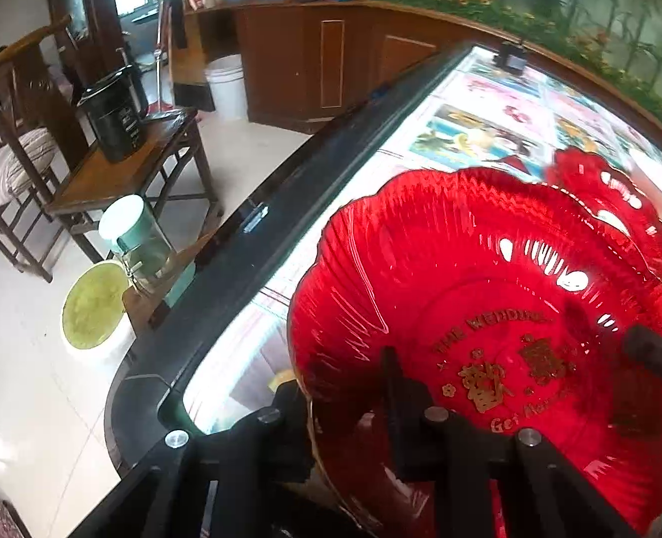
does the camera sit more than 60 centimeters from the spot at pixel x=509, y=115 no
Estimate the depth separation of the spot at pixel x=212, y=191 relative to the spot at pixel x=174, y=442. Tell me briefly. Roughly 104.2 centimeters.
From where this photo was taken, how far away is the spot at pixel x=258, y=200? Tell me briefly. That's 20.5 centimeters.
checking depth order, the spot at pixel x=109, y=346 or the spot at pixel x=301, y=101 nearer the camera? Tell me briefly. The spot at pixel x=109, y=346 sits closer.
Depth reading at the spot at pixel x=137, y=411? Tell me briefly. 11.5 centimeters or so.
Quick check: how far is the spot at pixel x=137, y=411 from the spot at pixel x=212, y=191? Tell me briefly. approx 112.1 centimeters
